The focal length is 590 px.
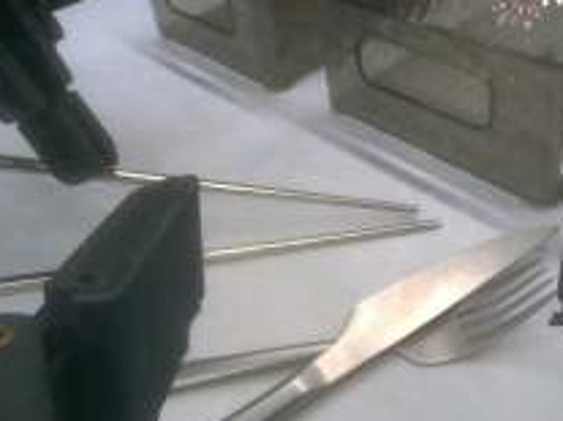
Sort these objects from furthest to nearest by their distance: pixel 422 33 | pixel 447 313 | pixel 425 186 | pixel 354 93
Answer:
pixel 354 93, pixel 425 186, pixel 422 33, pixel 447 313

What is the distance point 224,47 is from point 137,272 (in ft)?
1.141

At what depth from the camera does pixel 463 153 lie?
0.287 meters

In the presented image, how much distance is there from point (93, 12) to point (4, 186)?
0.778 ft

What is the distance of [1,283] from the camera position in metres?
0.288

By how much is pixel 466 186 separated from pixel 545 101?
68mm

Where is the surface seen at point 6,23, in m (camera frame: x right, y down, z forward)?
(-0.117, -0.081, 0.259)

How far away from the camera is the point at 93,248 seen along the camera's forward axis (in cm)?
7.9

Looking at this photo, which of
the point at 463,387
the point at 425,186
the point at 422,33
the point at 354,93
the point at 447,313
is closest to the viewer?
the point at 463,387

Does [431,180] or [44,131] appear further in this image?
[431,180]

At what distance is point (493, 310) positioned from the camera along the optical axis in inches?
9.11

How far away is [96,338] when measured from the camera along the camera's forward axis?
0.070 m

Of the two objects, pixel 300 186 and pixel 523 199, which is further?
pixel 300 186

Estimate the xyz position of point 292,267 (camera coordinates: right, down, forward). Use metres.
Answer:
(0.006, 0.025, 0.268)

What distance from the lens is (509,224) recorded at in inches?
10.51

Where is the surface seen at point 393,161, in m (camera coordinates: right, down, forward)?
(0.060, -0.026, 0.314)

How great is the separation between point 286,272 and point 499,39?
0.790 ft

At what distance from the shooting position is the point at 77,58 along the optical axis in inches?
18.16

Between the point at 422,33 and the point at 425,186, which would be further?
the point at 425,186

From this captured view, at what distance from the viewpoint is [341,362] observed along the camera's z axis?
0.740 feet

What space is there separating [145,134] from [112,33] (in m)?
0.160

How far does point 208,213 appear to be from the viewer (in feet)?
1.005
